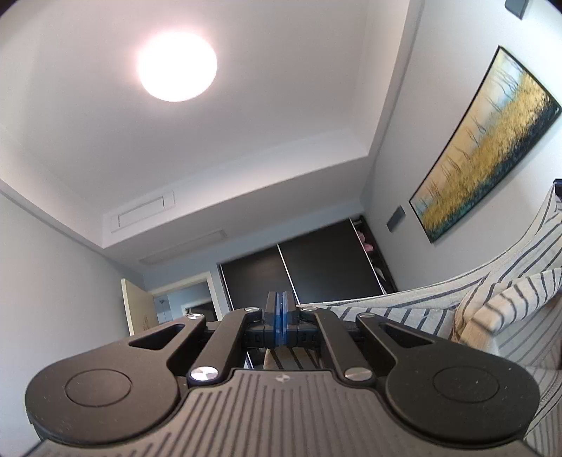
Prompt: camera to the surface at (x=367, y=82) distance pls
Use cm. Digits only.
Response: 178.6

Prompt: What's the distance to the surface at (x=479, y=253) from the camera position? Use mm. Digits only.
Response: 1291

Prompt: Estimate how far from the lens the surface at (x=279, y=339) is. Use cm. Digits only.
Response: 10.0

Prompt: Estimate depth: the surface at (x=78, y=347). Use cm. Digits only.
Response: 136.7

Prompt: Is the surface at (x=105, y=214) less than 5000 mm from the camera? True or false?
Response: true

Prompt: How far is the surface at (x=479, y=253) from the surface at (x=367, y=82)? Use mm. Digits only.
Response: 1533

